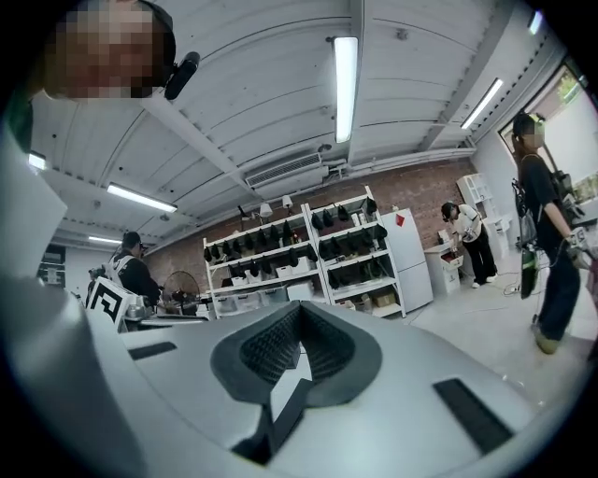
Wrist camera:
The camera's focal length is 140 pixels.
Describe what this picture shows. A fisheye view over a gripper shows a workshop-like room with several people, shelves full of dark items and bins, and a tall fridge against a brick wall.
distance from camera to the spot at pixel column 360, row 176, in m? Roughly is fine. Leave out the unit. 2.8
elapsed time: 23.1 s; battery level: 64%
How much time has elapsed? The elapsed time is 23.1 s.
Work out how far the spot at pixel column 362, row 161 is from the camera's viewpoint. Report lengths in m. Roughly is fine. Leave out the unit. 2.7
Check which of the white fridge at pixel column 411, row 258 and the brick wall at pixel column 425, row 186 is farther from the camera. brick wall
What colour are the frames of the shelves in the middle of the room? White
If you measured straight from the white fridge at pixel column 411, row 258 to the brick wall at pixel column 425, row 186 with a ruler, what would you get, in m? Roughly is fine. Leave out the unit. 1.9
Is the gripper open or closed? It looks closed.
